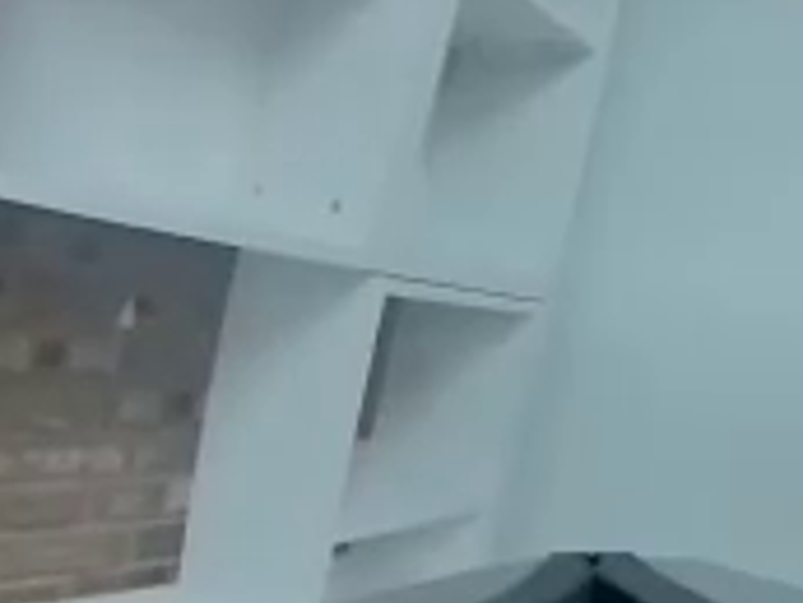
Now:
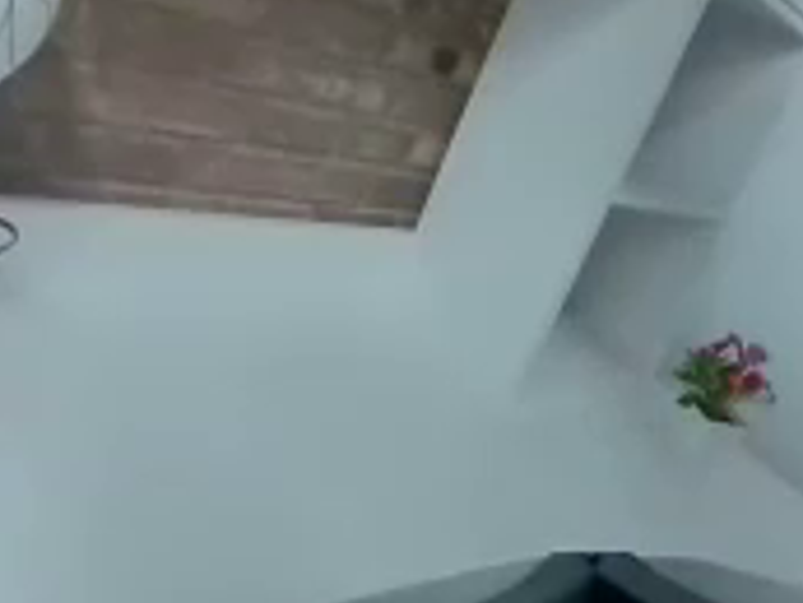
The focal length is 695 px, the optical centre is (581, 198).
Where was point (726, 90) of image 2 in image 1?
[449, 380]
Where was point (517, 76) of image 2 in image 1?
[236, 419]
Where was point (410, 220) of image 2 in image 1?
[173, 570]
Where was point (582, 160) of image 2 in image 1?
[305, 500]
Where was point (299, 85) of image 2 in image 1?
[29, 466]
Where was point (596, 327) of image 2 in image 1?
out of view
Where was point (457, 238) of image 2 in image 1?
[214, 592]
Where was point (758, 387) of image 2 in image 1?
out of view
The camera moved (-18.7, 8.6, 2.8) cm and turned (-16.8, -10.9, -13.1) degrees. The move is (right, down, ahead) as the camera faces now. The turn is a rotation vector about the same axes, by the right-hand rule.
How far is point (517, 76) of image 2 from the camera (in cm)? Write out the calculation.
Same point in image 1: (236, 419)
Lens distortion: too large to triangulate
Depth by eye ≈ 74.9 cm
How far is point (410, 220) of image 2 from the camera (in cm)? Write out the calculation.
Same point in image 1: (173, 570)
Lens distortion: too large to triangulate
Depth by eye ≈ 95.6 cm
